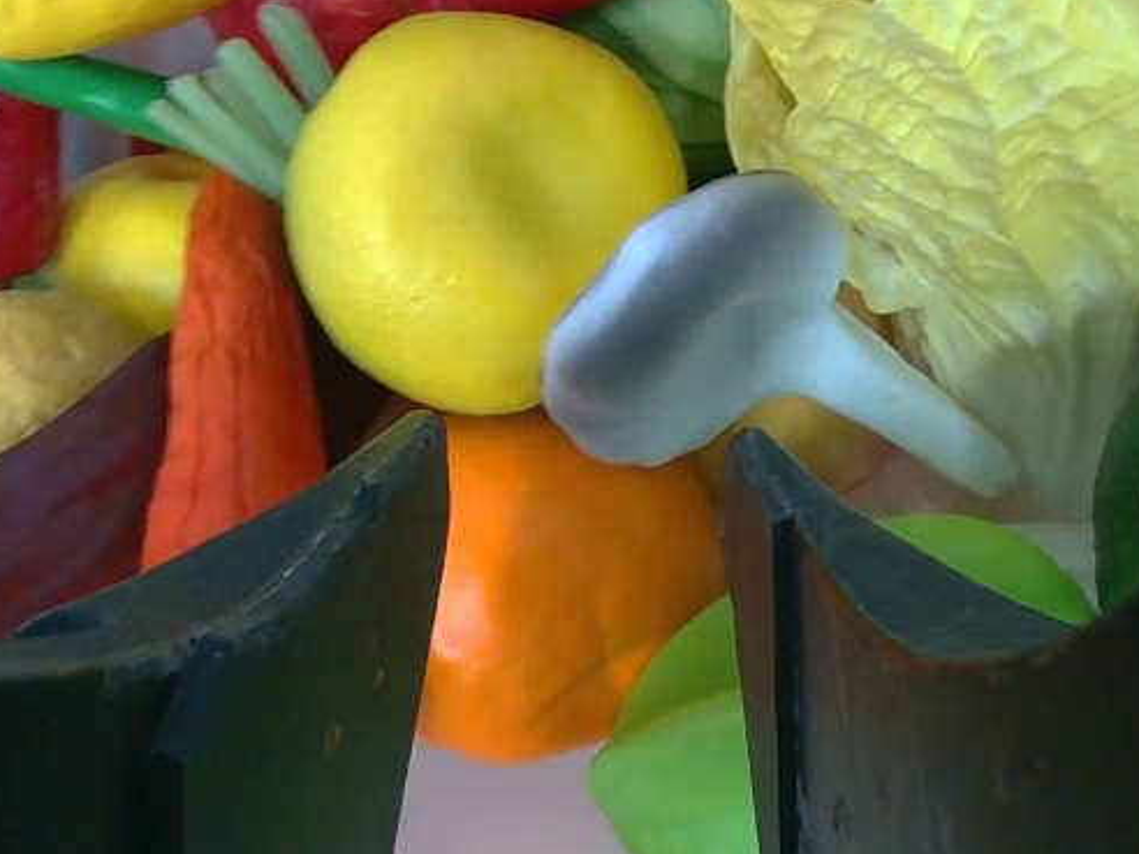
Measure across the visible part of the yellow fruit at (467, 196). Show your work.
Physical size ≈ 6.9 cm
Endpoints: (354, 359), (577, 38)
Apparent size = sqrt((577 - 354)^2 + (359 - 38)^2) = 391 px
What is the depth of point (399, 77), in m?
0.169
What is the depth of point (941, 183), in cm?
14.3
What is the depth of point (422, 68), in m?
0.169
